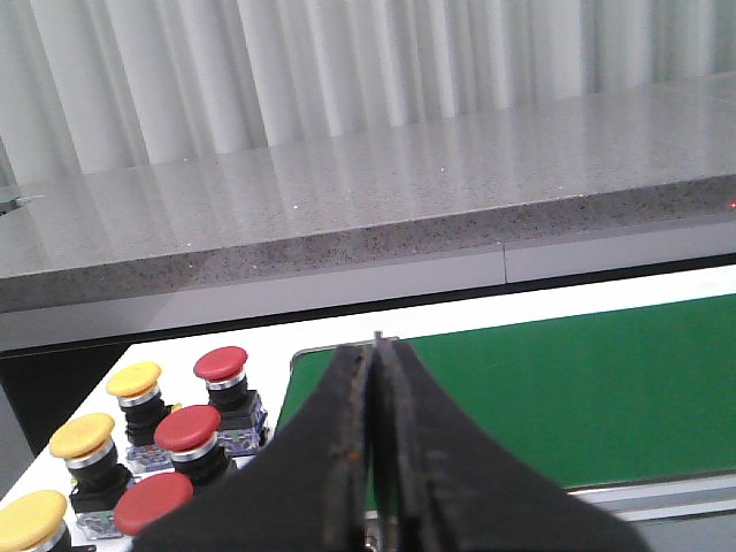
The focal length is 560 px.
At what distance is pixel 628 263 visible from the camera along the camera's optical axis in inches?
22.90

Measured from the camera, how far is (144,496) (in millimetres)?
286

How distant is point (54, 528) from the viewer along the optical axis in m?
0.284

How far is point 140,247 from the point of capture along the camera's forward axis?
0.623 metres

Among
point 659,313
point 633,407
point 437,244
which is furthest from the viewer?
point 437,244

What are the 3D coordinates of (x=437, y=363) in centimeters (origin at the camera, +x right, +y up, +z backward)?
(4.4, -7.3, -36.4)

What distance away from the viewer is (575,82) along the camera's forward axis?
1.003 m

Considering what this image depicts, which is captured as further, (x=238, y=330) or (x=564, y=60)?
(x=564, y=60)

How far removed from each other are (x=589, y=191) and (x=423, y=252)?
17.0 centimetres

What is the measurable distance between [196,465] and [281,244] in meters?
0.276

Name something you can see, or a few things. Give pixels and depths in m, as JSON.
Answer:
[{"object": "green belt", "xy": [575, 390], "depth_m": 0.316}]

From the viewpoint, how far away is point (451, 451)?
0.074 meters

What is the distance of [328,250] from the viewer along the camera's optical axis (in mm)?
576

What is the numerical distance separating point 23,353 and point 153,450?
334 millimetres

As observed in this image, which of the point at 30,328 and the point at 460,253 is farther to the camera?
the point at 30,328

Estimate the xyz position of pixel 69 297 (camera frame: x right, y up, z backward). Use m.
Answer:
(-0.323, -0.050, -0.612)

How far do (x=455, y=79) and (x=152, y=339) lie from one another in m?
0.675

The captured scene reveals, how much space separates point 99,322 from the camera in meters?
0.627
